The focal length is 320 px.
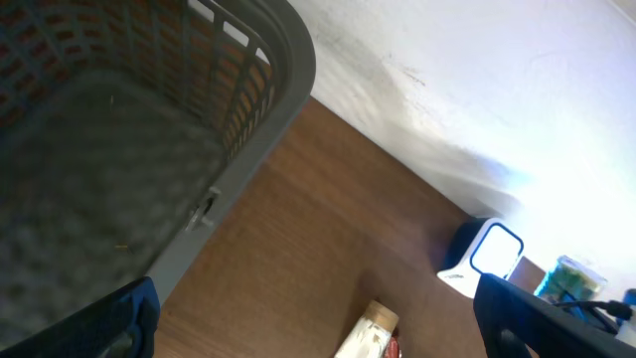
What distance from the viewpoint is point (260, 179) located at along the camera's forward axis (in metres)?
0.504

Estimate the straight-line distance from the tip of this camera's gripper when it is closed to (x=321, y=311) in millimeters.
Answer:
421

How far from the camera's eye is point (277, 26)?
25.3 cm

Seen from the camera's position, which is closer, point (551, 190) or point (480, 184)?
point (551, 190)

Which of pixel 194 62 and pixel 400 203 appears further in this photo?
pixel 400 203

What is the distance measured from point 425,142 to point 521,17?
0.236 m

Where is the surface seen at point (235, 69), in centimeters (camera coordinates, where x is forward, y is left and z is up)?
(33.9, 8.8, 11.8)

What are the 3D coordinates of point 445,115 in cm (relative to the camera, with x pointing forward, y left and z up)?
(45.8, -18.1, 9.3)

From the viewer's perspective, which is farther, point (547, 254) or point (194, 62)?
point (547, 254)

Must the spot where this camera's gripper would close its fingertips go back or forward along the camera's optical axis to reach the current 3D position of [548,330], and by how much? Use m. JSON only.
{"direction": "back", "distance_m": 0.027}

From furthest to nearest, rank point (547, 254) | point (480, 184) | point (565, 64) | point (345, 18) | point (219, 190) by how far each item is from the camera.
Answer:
1. point (547, 254)
2. point (480, 184)
3. point (345, 18)
4. point (565, 64)
5. point (219, 190)

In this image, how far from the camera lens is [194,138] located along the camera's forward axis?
17.56 inches

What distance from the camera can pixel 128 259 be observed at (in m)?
0.388

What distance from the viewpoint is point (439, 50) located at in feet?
1.248

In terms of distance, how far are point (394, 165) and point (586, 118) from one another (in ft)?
0.951

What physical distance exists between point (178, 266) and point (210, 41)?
0.213 m

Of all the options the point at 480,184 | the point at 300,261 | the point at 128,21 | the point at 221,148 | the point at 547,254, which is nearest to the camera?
the point at 128,21

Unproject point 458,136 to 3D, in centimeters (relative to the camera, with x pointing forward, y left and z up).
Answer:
(47.7, -20.8, 6.6)

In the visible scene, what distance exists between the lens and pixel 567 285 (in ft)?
1.343

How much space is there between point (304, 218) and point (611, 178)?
41.1 centimetres

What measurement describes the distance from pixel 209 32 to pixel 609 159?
47.4 cm

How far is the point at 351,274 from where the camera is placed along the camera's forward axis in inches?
20.21

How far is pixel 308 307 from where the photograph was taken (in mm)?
478

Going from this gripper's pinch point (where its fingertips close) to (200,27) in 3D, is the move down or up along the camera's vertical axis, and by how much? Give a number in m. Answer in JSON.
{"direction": "up", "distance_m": 0.178}

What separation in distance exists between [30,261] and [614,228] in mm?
763

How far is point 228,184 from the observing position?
20.2cm

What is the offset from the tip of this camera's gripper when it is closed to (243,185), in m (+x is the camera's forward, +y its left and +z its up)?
(0.112, 0.047, 0.031)
